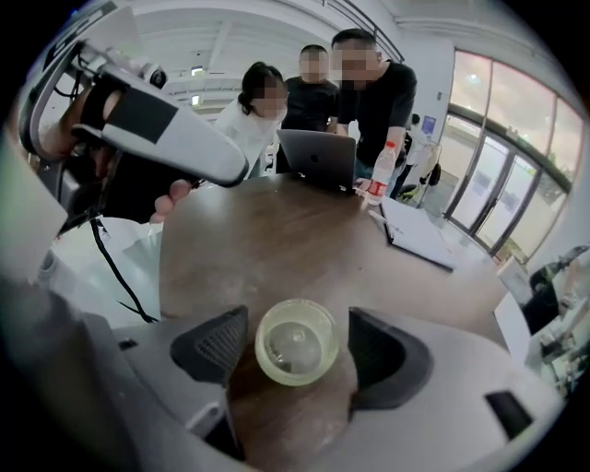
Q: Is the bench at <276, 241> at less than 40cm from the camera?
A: yes
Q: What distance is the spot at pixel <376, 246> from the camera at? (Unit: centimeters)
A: 30.0cm
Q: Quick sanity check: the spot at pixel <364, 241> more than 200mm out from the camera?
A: yes
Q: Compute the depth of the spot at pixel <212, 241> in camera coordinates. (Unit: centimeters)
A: 27.6cm
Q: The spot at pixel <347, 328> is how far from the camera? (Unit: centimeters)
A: 16.4cm
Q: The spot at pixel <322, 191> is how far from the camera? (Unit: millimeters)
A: 527mm
